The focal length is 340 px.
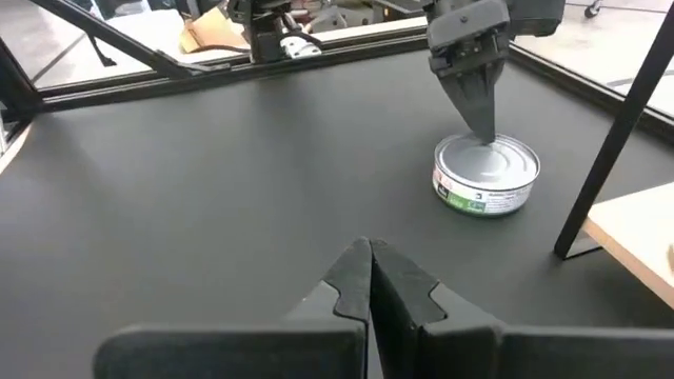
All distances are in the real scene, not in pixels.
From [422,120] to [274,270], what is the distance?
0.258 metres

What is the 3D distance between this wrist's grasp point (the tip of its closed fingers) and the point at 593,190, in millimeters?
181

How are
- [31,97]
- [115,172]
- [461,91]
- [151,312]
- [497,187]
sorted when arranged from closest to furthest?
1. [151,312]
2. [497,187]
3. [461,91]
4. [115,172]
5. [31,97]

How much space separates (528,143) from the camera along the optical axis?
1.201 feet

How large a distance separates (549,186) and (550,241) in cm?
7.0

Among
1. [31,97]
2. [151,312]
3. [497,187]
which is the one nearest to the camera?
[151,312]

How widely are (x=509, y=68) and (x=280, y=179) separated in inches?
15.44

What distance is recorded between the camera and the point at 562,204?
0.295 m

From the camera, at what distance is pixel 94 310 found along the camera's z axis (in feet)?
0.814

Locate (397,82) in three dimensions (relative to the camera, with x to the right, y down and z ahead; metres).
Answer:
(0.087, -0.158, 0.498)

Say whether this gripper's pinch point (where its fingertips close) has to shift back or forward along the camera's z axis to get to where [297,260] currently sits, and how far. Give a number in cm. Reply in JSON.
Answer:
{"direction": "forward", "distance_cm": 16.1}

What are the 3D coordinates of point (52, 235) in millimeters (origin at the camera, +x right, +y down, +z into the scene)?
(-262, 41, 309)

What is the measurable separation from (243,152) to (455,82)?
0.235 m

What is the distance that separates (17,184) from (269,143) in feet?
0.915

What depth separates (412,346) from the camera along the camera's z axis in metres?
0.062

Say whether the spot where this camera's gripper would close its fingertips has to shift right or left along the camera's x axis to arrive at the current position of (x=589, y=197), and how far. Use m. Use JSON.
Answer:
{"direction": "right", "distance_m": 0.150}

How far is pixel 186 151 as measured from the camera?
39.9cm

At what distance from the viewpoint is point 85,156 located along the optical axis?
0.406 m

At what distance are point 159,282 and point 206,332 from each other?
266 millimetres

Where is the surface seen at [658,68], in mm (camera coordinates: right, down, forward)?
(154, -58, 162)

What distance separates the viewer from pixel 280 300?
0.802 ft

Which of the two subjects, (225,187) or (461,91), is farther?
(225,187)

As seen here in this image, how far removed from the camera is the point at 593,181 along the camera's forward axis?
0.683ft

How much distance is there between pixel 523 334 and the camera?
1.35 inches

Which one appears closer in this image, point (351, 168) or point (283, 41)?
point (351, 168)

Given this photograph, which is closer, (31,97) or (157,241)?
(157,241)

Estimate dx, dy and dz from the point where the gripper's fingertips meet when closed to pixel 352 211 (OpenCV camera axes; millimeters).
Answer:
(2, 0, 198)
